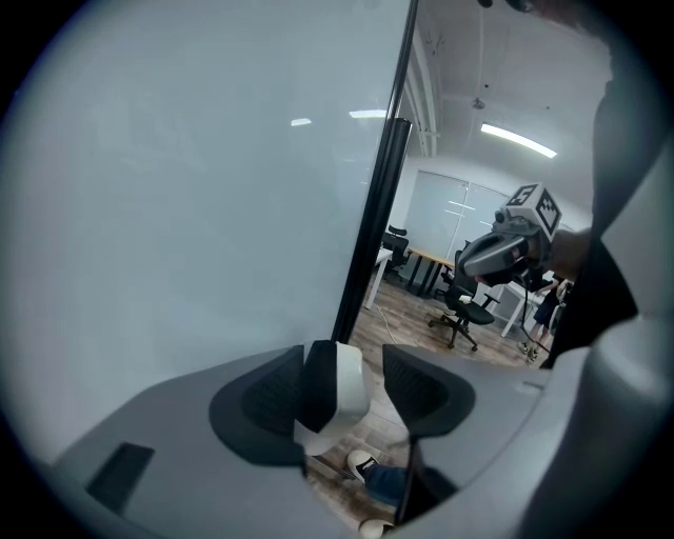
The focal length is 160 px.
[request] Measure the straight-line distance from point (224, 319) to point (421, 191). I need it in mm.
[reply] 3642 mm.
[request] Measure the straight-line distance from point (458, 347) to point (279, 194). I need it in mm.
[reply] 2312 mm.
[request] Measure the straight-line distance from point (258, 283) to point (444, 155). I need it in mm.
[reply] 3975 mm.
